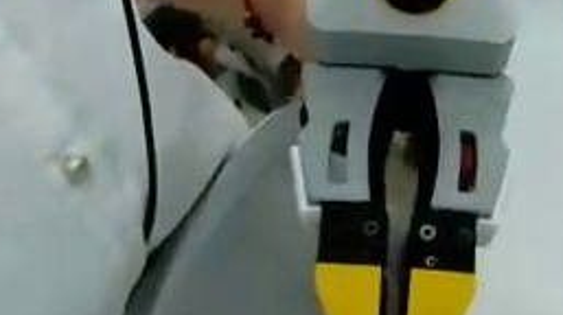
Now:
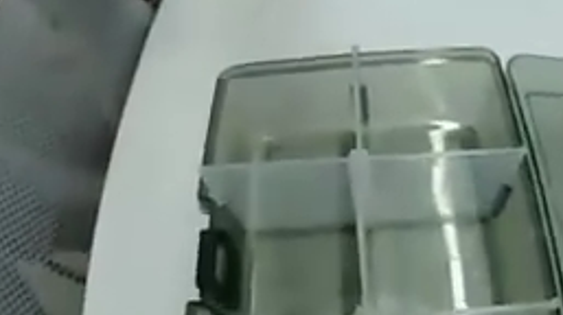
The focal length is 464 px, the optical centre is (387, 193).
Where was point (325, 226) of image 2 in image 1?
out of view
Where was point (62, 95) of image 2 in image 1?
hidden
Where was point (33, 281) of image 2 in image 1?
out of view
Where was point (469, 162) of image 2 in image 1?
out of view
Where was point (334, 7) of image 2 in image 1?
[554, 255]
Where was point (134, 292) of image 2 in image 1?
out of view
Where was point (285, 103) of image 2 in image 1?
out of view
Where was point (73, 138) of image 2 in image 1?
out of view
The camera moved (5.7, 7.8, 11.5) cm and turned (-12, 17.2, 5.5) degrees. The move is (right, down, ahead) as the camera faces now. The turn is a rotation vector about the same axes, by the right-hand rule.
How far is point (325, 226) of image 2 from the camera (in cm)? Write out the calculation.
Same point in image 1: out of view, so can't triangulate
Depth ≈ 19.6 cm
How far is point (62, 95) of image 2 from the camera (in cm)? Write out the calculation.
Same point in image 1: hidden, so can't triangulate
Depth ≈ 21.6 cm
